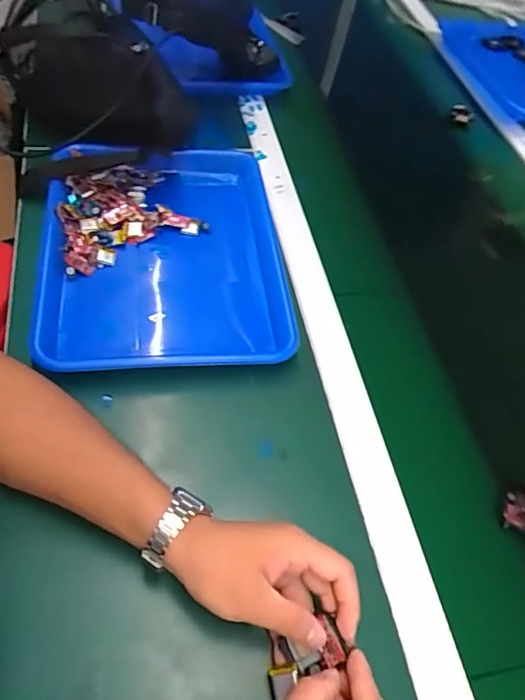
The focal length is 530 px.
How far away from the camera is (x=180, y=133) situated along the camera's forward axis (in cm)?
62.5

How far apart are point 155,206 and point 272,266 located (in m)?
0.152

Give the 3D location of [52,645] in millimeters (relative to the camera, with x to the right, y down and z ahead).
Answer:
(-148, 208, 372)

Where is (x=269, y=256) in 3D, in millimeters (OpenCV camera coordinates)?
(7, -106, 605)

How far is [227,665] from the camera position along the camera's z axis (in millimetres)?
373

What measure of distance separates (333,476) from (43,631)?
249mm

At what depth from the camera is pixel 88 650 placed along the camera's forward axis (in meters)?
0.373

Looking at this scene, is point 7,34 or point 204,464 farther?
point 7,34

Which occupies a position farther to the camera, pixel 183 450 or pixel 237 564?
pixel 183 450

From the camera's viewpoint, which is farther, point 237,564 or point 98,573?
point 98,573

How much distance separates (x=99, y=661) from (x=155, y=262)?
0.376m

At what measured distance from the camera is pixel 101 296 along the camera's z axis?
553 mm

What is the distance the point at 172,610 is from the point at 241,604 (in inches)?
2.79

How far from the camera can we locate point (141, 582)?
0.392 m

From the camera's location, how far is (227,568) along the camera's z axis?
1.143 ft

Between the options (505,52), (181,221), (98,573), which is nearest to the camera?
(98,573)

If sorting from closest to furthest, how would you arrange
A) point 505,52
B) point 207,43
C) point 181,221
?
point 181,221, point 207,43, point 505,52

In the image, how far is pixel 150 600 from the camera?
389 millimetres

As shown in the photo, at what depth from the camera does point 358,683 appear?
0.323m

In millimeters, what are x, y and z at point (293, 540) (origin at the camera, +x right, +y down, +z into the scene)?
(21, 129, 360)

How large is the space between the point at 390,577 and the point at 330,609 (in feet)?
0.278

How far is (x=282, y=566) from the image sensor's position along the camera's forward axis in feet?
1.169

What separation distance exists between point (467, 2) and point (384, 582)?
1.214 m
